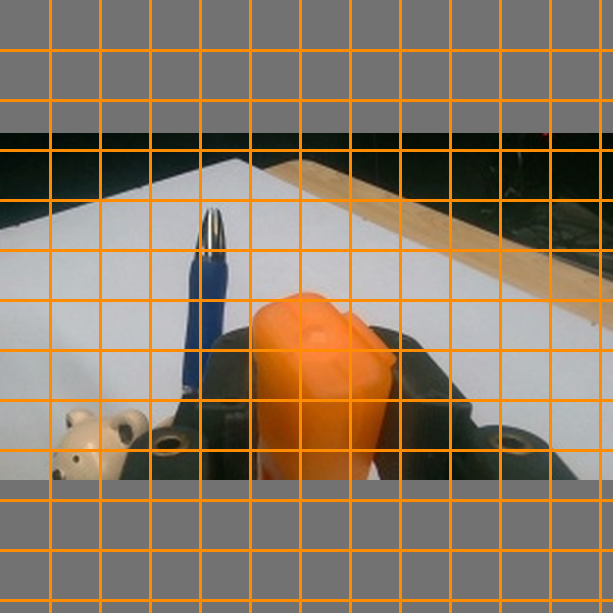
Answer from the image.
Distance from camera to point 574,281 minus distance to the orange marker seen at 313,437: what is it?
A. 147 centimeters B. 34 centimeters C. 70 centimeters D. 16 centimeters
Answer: B
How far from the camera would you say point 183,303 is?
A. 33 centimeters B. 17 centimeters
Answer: A
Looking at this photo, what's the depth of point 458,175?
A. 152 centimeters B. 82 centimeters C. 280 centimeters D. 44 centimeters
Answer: A
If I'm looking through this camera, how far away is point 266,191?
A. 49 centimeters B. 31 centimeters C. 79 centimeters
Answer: A
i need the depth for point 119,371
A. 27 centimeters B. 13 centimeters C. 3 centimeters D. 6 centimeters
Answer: A
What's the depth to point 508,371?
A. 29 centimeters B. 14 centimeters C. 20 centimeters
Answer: A
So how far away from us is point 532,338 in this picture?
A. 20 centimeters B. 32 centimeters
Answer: B
